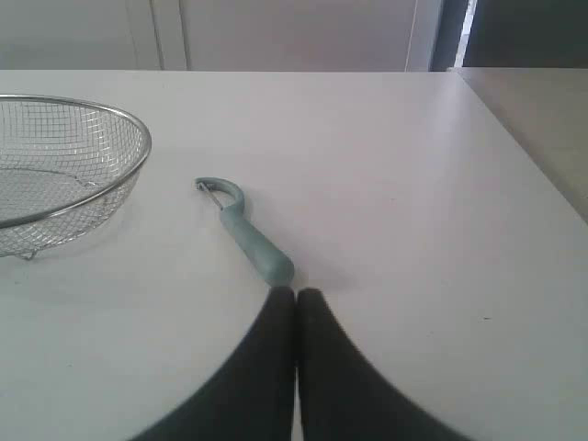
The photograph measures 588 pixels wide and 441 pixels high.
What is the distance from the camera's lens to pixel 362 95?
633 millimetres

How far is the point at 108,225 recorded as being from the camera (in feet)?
1.287

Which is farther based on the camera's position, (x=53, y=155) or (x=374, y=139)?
(x=374, y=139)

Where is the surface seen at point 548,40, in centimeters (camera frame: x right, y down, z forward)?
(46.7, -29.2, 83.4)

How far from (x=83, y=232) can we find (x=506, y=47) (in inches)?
34.76

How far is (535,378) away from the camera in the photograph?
0.278m

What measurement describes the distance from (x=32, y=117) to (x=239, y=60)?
64.5cm

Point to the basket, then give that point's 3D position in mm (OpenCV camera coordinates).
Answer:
(138, 165), at (-119, -27, 349)

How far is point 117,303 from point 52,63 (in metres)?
0.920

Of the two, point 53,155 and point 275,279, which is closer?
point 275,279

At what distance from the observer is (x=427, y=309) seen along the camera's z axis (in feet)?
1.055

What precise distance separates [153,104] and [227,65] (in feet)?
1.610

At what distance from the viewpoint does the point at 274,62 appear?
41.47 inches

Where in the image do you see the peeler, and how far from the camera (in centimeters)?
[248,234], 36.6 centimeters

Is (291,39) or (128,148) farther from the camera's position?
(291,39)

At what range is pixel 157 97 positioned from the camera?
0.619m

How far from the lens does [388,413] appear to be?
0.214 ft

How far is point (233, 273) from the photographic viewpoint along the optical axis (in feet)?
1.145

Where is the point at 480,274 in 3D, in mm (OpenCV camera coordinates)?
(143, 56, 350)
